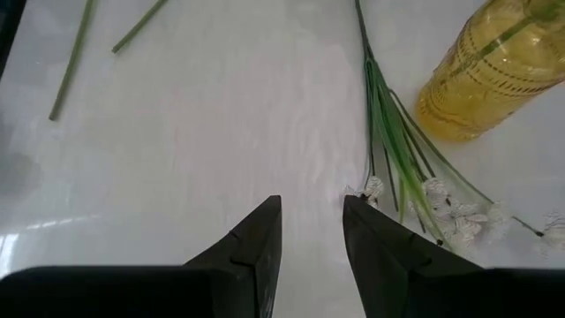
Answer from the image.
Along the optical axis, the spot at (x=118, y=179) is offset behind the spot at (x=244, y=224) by 16 cm.
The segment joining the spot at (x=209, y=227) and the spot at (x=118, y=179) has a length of 9 cm.
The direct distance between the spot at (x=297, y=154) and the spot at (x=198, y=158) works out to 9 cm.
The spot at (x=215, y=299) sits 4 cm from the camera.
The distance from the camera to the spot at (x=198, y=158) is 25 cm.
